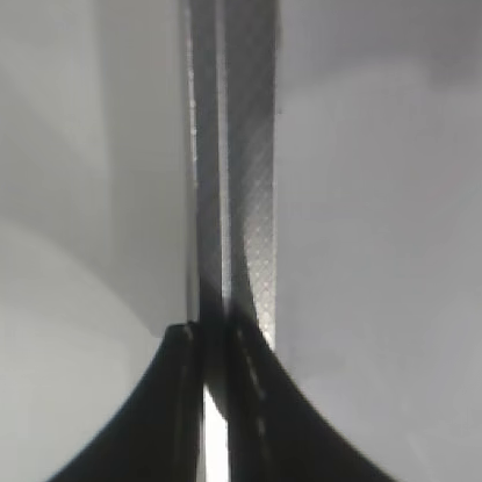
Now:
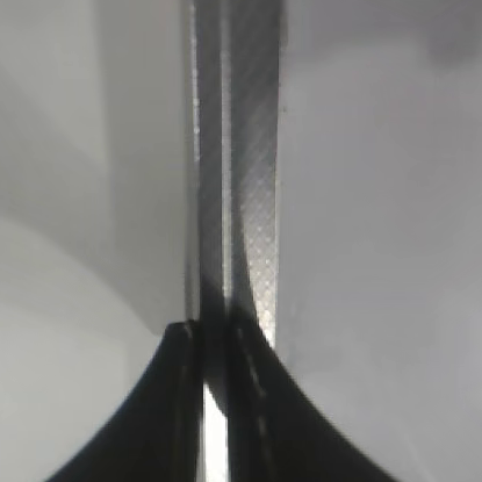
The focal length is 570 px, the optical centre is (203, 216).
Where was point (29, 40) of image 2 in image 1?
[52, 80]
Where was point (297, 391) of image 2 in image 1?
on the gripper
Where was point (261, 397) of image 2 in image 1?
on the gripper
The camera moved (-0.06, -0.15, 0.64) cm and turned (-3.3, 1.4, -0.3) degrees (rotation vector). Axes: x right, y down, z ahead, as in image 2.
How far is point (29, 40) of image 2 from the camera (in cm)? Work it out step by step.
Same point in image 1: (52, 80)
Lens distortion: small
With the camera's turn undone = (52, 80) rotated by (3.3, -1.4, 0.3) degrees = (35, 43)
Disparity in x = 35 - 29 = 6 px, too small to triangulate
Depth ≈ 12.0 cm
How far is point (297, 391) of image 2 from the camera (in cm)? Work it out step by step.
Same point in image 1: it moves with the camera, so can't triangulate
Depth ≈ 9.0 cm
